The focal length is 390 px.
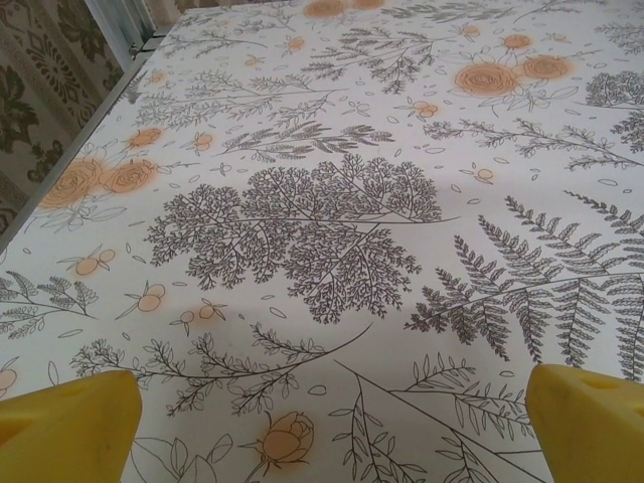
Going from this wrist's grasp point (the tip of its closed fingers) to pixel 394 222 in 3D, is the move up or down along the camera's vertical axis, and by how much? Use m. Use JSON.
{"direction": "up", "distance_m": 0.044}

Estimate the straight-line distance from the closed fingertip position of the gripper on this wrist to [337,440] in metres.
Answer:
0.059

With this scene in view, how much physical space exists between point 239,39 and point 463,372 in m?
0.324

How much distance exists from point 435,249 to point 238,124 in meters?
0.158

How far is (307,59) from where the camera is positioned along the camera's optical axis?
1.002 feet

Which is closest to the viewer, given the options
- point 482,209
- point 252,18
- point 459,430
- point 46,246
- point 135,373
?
point 459,430

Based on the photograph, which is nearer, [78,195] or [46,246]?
[46,246]

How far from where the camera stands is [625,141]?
212 millimetres

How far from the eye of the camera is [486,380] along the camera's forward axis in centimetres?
14.6

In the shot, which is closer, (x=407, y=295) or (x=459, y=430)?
(x=459, y=430)

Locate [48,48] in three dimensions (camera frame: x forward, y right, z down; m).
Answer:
(0.340, -0.242, -0.169)

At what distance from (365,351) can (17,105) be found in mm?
342

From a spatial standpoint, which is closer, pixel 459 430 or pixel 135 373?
pixel 459 430

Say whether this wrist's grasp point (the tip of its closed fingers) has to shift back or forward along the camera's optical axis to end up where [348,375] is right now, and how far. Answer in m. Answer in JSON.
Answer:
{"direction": "forward", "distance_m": 0.059}

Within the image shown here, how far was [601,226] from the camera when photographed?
18.1cm

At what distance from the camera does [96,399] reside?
0.079 m

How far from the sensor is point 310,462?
136mm

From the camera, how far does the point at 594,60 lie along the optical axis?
26.1cm

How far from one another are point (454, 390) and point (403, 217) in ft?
0.283

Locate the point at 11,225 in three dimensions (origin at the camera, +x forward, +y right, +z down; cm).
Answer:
(30.2, -24.4, -1.3)

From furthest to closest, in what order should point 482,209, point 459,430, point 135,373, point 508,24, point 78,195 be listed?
point 508,24 → point 78,195 → point 482,209 → point 135,373 → point 459,430

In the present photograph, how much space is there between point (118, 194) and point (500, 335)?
22.1 centimetres

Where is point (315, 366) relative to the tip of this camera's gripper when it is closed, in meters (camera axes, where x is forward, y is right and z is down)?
(0.063, -0.006, 0.016)

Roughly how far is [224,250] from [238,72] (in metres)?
0.173

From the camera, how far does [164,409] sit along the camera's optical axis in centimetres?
15.4

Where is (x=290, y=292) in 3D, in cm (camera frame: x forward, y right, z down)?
(17.9, -1.6, 2.3)

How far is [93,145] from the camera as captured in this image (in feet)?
0.892
